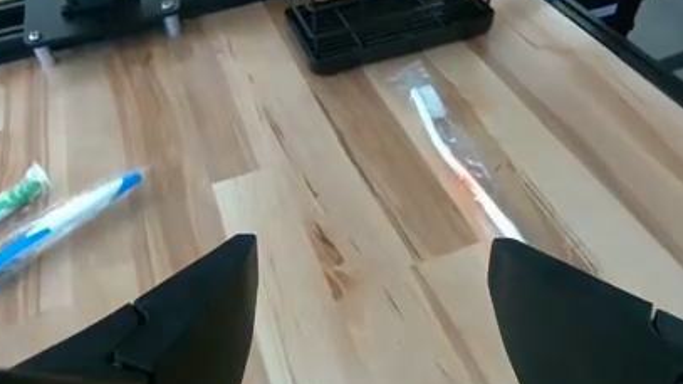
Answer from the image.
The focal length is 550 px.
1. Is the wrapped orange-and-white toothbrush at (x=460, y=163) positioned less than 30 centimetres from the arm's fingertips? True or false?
True.
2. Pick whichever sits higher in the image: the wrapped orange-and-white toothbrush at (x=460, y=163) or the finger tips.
The wrapped orange-and-white toothbrush at (x=460, y=163).
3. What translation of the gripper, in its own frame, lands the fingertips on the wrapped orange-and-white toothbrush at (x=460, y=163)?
7.3 centimetres right; 5.4 centimetres down; 23.0 centimetres forward.
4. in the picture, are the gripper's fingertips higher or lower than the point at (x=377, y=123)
Lower.
